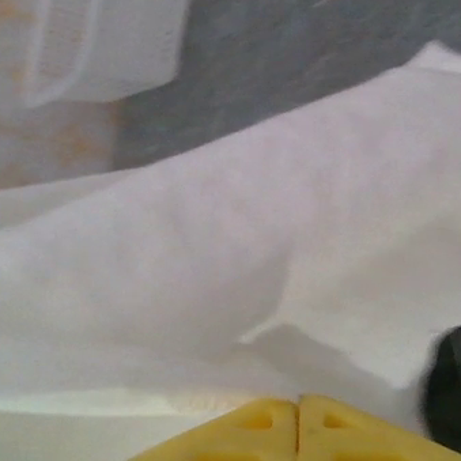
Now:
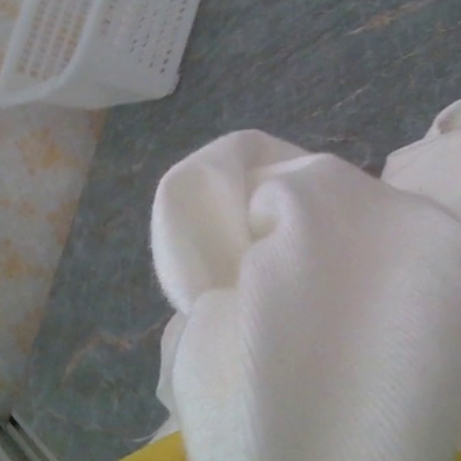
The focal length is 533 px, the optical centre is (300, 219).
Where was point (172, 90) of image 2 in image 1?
[175, 76]
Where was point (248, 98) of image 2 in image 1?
[236, 75]
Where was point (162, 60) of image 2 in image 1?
[161, 49]
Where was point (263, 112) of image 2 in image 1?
[249, 86]
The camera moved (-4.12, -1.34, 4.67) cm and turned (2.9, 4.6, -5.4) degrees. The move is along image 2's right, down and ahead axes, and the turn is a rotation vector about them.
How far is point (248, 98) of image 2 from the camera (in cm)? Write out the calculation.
Same point in image 1: (236, 75)
Lens distortion: small
Without the rotation = (236, 75) rotated by (-2.9, -4.6, 5.4) degrees = (206, 95)
Parallax in x = 206 - 248 = -42 px
Pixels from centre = 206 - 300 = -94 px
Depth = (focal length · move right - pixels from centre · move ahead) / parallax = (533 · (-4.12) - (-94) · 4.67) / (-42) = (-2195.96 - (-438.98)) / (-42) = -1756.98 / (-42) = 41.8 cm
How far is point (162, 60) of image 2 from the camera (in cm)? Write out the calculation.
Same point in image 1: (161, 49)
Lens distortion: small
Without the rotation = (161, 49) rotated by (-2.9, -4.6, 5.4) degrees = (133, 60)
Parallax in x = 133 - 162 = -29 px
Pixels from centre = 133 - 300 = -167 px
Depth = (focal length · move right - pixels from centre · move ahead) / parallax = (533 · (-4.12) - (-167) · 4.67) / (-29) = (-2195.96 - (-779.89)) / (-29) = -1416.07 / (-29) = 48.8 cm
